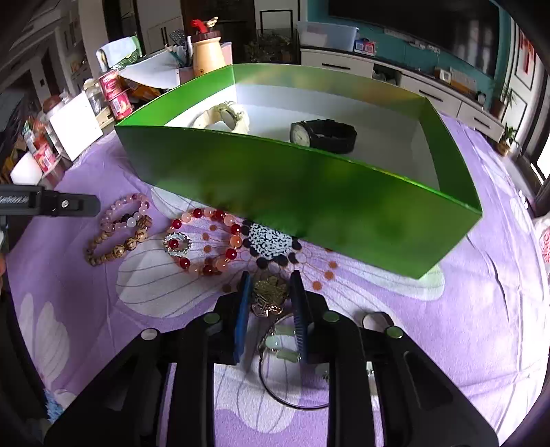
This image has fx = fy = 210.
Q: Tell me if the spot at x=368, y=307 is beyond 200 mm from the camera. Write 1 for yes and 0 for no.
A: 0
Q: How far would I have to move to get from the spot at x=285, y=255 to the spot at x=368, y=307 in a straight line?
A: 65 mm
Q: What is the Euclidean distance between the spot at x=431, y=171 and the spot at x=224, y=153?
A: 168 mm
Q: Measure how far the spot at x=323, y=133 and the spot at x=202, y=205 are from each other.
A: 158 mm
